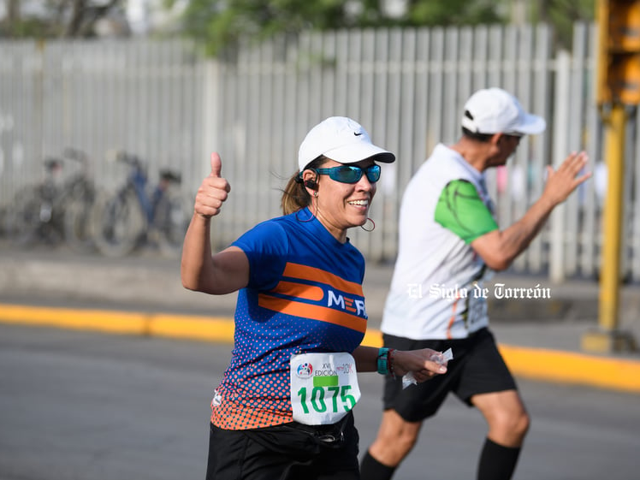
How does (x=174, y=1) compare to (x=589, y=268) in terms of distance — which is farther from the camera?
(x=174, y=1)

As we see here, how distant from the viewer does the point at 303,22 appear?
37377 millimetres

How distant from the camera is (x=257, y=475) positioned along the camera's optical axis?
6.31 metres

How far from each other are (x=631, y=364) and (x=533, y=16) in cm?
5771

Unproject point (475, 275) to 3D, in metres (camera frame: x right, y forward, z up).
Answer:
(0.66, 9.50, -0.15)

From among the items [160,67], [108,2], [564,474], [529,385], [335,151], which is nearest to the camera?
[335,151]

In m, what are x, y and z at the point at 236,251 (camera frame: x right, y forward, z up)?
(-0.22, 6.05, -0.03)

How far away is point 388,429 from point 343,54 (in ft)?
62.1

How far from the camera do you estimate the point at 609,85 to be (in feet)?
59.7

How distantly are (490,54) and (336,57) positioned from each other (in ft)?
9.10

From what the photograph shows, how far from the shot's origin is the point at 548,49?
83.5 ft

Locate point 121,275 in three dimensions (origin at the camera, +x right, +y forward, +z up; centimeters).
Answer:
(-225, 2557, -41)

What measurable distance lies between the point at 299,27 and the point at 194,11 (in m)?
4.70

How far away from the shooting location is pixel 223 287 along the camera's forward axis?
19.2ft

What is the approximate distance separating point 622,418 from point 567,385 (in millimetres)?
2557

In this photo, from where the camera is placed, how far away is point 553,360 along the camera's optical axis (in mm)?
17929

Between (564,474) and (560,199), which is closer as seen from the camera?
(560,199)

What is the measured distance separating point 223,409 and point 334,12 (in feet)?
106

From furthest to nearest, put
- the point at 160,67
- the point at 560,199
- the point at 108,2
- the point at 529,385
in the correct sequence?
the point at 108,2
the point at 160,67
the point at 529,385
the point at 560,199

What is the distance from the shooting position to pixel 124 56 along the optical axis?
104 ft

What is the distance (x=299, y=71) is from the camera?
28767 millimetres

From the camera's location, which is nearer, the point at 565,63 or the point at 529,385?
the point at 529,385

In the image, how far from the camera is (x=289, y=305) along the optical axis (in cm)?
635
